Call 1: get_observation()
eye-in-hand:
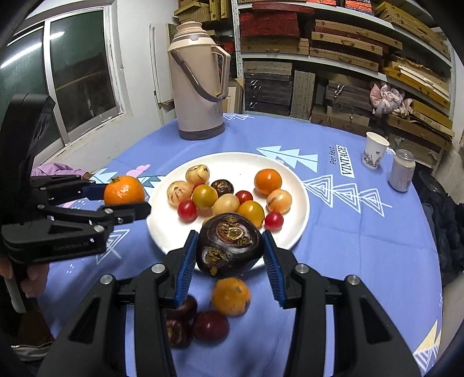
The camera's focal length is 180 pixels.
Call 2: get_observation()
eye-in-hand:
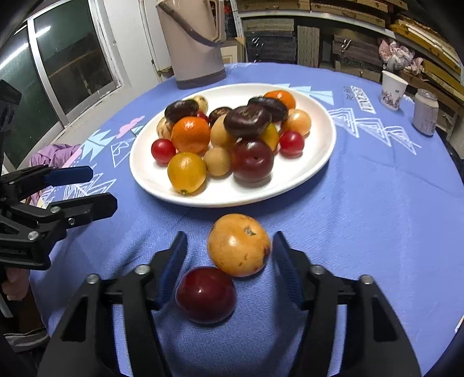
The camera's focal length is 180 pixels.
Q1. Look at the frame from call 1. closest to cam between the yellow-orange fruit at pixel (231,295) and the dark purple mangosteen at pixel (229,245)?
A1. the dark purple mangosteen

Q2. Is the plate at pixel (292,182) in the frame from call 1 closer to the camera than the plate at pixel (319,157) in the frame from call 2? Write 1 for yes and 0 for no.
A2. 0

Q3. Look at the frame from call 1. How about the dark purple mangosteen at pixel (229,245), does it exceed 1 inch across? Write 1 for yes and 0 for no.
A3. 1

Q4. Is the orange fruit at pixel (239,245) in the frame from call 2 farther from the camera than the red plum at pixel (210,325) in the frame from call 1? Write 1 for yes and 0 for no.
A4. 0

